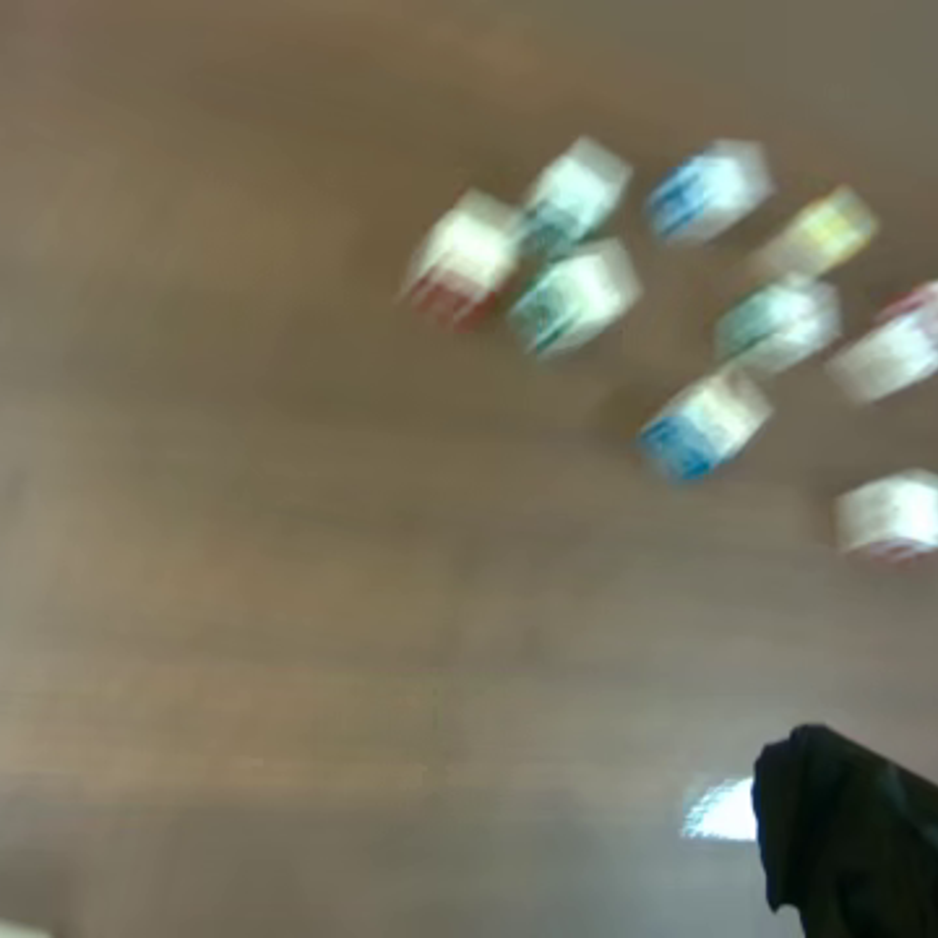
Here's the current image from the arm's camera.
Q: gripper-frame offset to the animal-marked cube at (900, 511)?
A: right by 9.6 inches, down by 4.5 inches, forward by 10.6 inches
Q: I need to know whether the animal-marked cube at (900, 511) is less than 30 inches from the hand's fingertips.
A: yes
